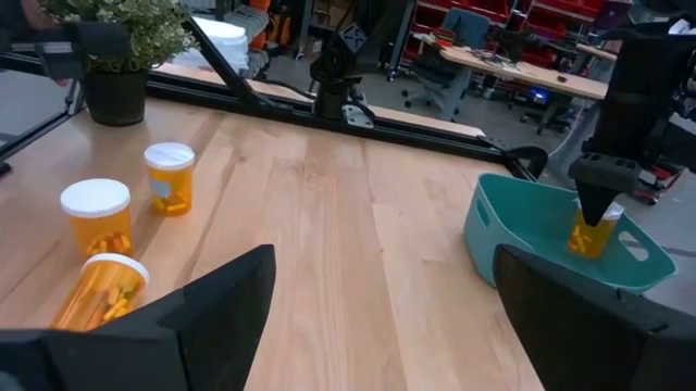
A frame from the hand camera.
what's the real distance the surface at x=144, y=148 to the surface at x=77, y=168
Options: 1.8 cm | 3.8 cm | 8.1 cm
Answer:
8.1 cm
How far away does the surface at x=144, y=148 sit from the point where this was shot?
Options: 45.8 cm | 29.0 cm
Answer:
45.8 cm
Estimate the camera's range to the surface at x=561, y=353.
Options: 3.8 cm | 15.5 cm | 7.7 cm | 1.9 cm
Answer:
7.7 cm
